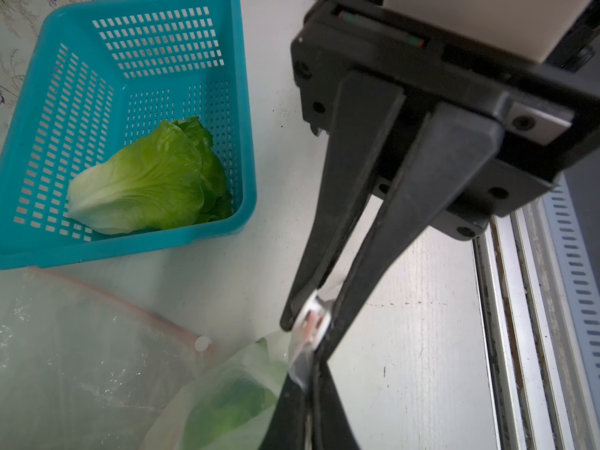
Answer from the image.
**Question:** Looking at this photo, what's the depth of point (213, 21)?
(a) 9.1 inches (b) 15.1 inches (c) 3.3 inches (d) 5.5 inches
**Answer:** b

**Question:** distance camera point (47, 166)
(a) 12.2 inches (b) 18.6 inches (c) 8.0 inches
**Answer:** a

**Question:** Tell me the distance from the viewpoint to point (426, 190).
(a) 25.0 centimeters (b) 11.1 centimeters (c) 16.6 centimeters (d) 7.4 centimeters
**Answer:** d

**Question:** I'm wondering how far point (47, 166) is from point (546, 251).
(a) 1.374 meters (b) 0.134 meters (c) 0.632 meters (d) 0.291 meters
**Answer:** c

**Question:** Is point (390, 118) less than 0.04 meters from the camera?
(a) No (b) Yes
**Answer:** a

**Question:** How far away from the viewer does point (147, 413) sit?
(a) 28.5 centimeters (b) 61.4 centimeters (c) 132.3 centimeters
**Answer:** a

